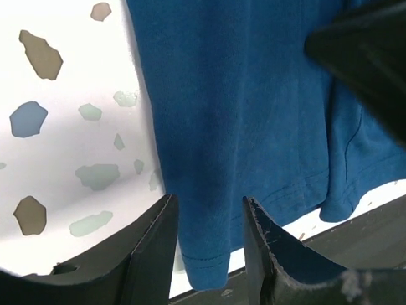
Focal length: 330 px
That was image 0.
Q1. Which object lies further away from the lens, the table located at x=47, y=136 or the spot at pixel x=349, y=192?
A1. The spot at pixel x=349, y=192

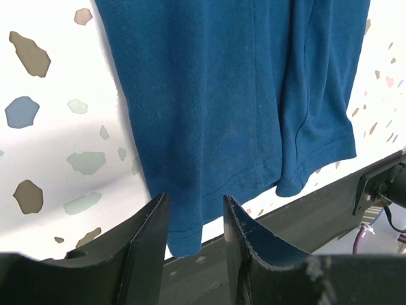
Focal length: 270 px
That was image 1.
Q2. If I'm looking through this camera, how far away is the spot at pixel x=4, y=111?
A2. 12.0 cm

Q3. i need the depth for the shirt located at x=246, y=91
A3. 18.2 cm

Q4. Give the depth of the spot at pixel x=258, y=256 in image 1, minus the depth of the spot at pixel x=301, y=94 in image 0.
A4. -12.3 cm

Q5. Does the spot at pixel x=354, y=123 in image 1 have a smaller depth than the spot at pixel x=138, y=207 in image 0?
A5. No

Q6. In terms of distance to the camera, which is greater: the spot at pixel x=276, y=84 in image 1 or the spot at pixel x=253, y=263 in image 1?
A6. The spot at pixel x=276, y=84 in image 1

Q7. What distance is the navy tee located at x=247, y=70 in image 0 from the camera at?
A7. 16.5 cm

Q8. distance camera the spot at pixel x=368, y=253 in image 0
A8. 33.8 cm

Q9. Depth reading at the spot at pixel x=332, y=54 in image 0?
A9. 16.4 cm

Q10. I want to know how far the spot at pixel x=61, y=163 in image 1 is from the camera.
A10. 14.2 cm

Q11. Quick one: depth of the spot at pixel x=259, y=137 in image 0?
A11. 18.7 cm

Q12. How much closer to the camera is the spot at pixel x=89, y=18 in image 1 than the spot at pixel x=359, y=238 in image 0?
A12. 19.4 cm

